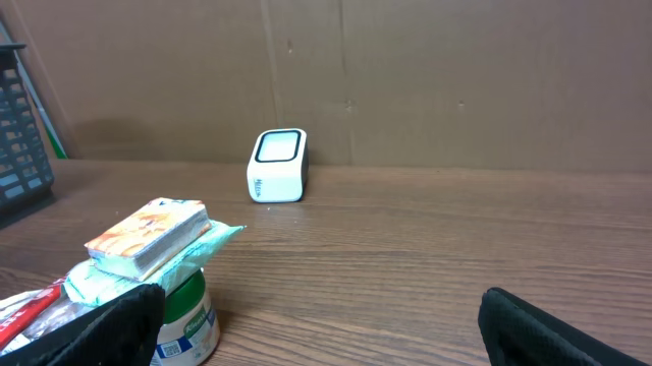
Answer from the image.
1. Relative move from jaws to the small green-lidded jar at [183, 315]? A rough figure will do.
111 millimetres to the left; 133 millimetres down; 120 millimetres forward
